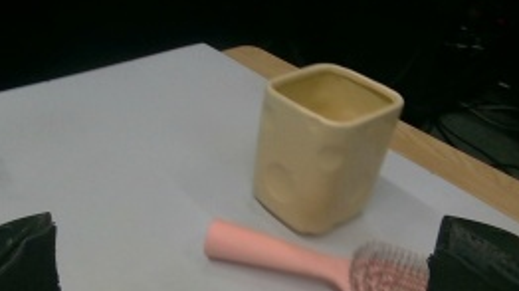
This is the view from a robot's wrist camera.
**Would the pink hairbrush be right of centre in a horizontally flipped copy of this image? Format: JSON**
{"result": "no"}

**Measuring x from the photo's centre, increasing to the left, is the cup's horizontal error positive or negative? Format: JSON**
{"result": "negative"}

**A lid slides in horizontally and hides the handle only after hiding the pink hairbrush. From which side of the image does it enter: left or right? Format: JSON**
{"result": "right"}

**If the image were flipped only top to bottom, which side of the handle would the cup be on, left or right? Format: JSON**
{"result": "right"}

